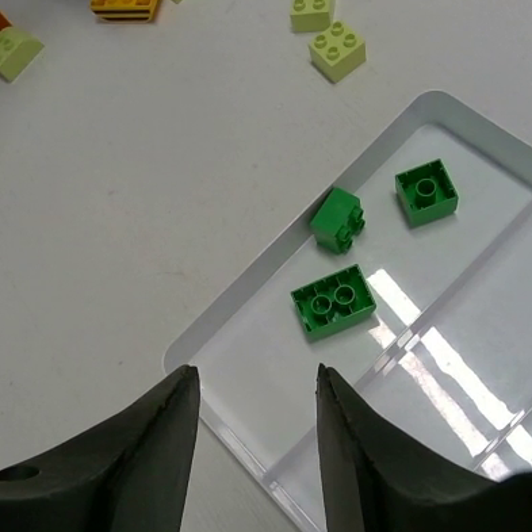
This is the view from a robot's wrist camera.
If someone looked at this image through the back of the sheet, on which side of the dark green rectangular plastic brick at (335, 302) would they see the dark green lego at (424, 187), right or left?

Left.

To carry the dark green rectangular plastic brick at (335, 302) over to the dark green lego at (424, 187), should the arm head toward the left side of the frame?

No.

